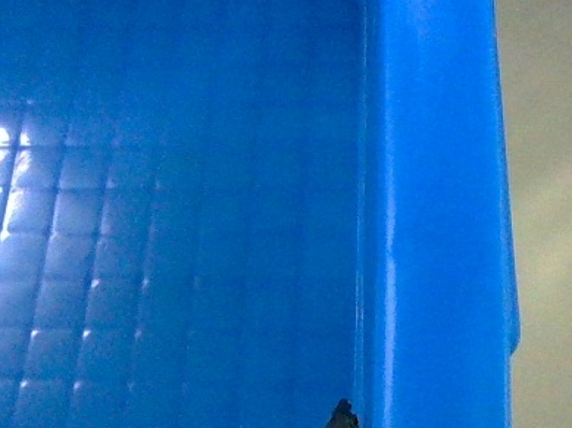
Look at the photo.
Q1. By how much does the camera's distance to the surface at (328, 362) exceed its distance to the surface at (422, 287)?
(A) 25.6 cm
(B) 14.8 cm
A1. B

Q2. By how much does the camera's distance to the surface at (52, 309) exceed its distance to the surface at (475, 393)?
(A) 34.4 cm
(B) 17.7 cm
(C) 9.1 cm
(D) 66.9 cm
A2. B

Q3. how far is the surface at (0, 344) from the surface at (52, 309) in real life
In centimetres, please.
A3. 2.3 cm

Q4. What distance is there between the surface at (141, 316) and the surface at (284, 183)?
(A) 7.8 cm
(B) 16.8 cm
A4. A

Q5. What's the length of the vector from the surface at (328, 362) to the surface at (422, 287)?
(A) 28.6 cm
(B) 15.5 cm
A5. B

